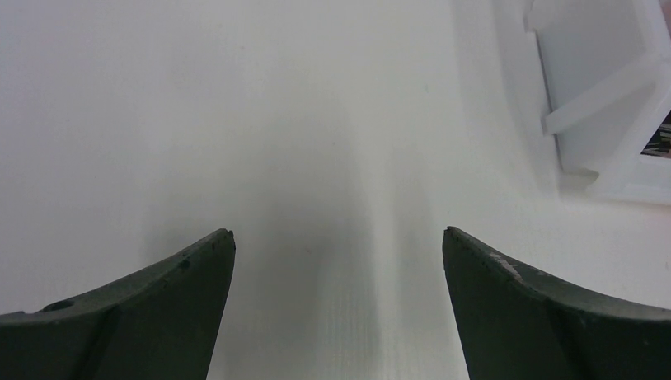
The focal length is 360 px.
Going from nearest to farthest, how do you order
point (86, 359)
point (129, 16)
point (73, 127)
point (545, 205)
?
point (86, 359)
point (73, 127)
point (129, 16)
point (545, 205)

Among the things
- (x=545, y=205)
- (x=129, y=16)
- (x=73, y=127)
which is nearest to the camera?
(x=73, y=127)

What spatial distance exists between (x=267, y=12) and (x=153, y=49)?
0.228ft

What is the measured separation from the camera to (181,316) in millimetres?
100

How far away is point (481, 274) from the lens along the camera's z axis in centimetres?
10.7

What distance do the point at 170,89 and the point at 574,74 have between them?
0.25m

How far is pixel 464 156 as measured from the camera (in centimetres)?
21.8

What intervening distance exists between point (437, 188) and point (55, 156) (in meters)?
0.19

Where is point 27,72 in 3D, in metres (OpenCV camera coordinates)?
(-0.149, -0.057, 0.175)

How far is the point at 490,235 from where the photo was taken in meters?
0.20

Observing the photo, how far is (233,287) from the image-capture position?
0.547ft

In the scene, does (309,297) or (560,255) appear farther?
(560,255)

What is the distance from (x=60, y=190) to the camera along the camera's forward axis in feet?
0.54

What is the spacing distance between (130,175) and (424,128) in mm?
162

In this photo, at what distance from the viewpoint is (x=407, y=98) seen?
0.22 metres

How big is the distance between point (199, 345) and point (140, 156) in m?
0.10

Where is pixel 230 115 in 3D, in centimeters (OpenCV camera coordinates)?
(-5.6, -4.0, 19.2)

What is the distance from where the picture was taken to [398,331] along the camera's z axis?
17.7 cm

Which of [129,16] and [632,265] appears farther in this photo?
[632,265]

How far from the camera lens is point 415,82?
22.7 cm

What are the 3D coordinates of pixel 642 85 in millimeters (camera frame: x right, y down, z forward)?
(157, -54, 178)

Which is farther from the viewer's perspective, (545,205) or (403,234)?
(545,205)

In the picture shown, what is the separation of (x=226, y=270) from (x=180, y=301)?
0.04 m
